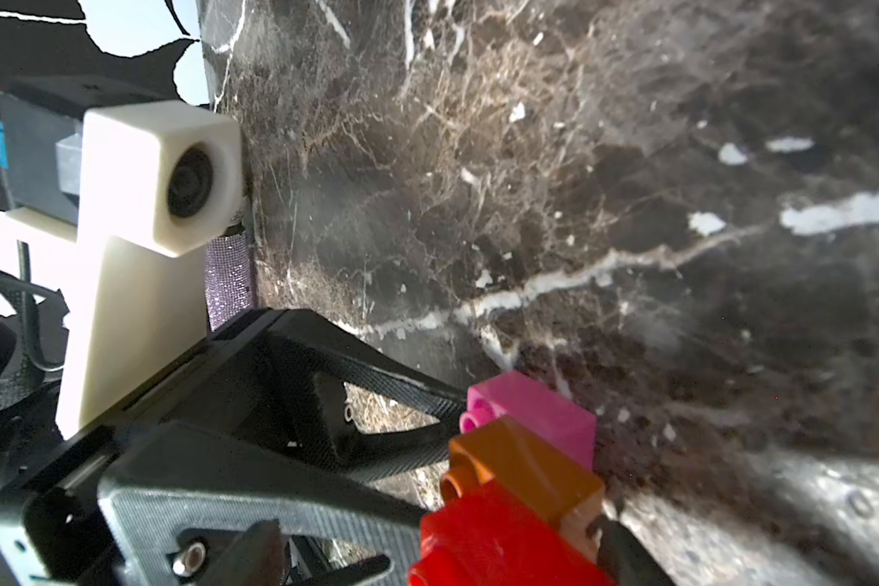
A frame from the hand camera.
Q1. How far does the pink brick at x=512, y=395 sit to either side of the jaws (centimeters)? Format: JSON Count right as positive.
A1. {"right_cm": 2.1}

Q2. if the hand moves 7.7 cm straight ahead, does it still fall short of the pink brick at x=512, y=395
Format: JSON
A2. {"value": false}

